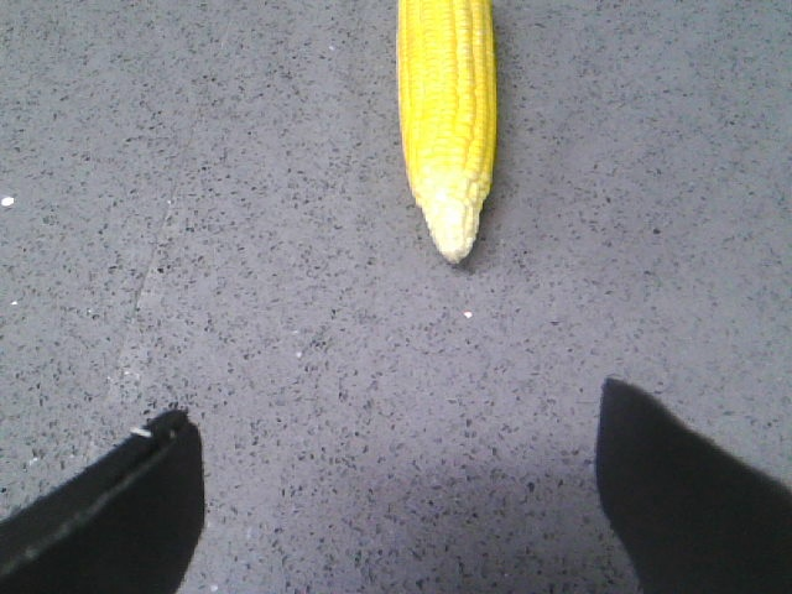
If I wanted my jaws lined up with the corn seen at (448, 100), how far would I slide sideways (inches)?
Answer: About 0.8 in right.
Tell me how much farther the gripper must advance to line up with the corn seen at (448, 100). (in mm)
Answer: Something like 192 mm.
